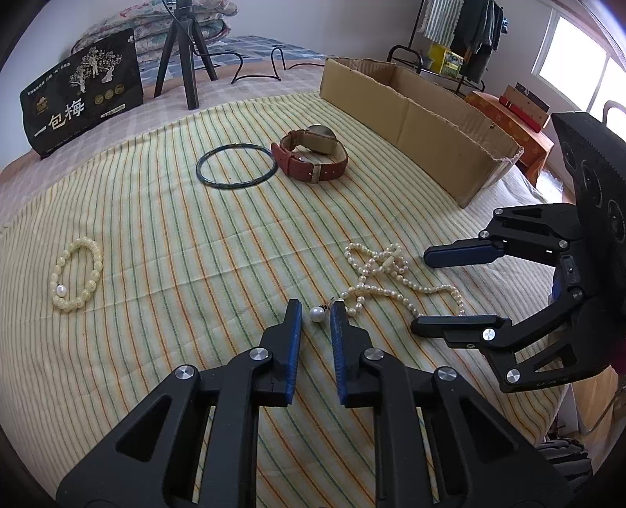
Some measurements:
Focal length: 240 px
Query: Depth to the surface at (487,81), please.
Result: 178.7 centimetres
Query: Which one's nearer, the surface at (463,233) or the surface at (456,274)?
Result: the surface at (456,274)
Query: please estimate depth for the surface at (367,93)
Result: 22.4 centimetres
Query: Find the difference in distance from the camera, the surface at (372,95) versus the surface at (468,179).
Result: 3.9 centimetres
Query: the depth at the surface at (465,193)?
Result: 19.1 centimetres
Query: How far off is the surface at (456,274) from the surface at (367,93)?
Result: 20.7 centimetres
